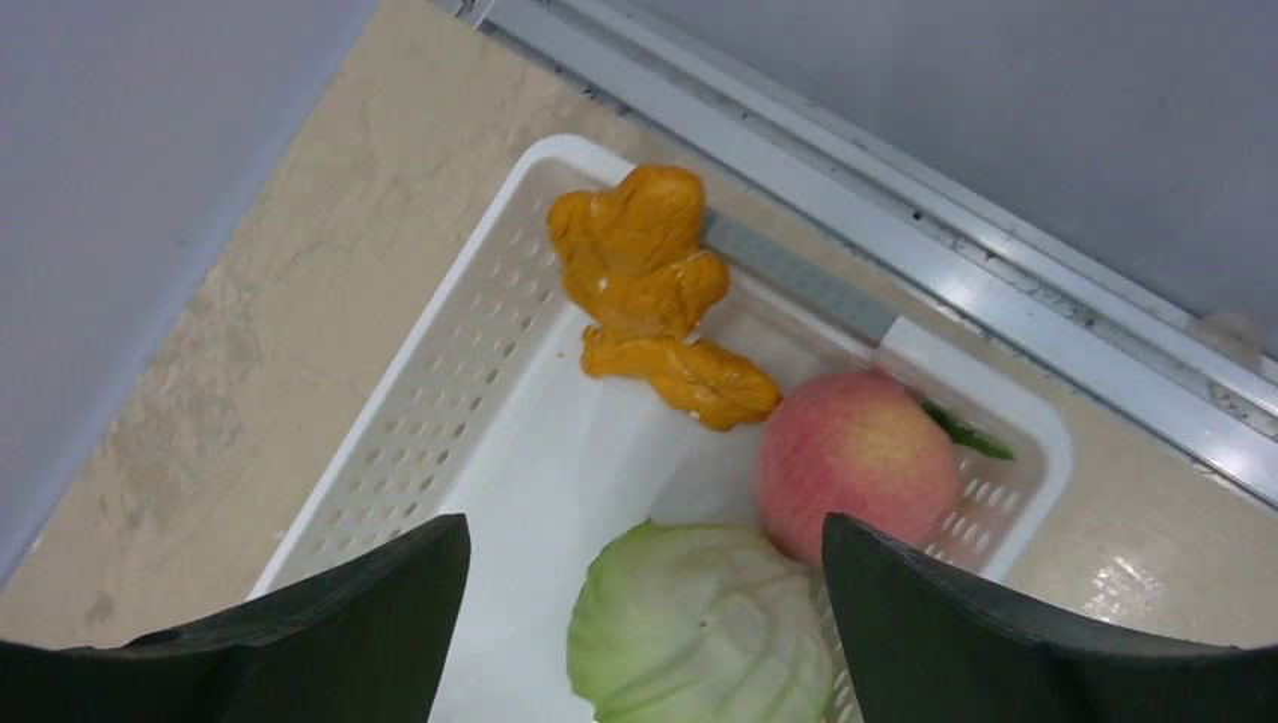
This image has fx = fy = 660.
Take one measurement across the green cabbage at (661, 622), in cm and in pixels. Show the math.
Real size ≈ 8.4 cm
Edges: (571, 622), (819, 622)
Size in the image = 819 − 571 = 248 px
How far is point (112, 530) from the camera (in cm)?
38.5
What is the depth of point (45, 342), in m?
0.355
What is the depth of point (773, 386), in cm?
24.6
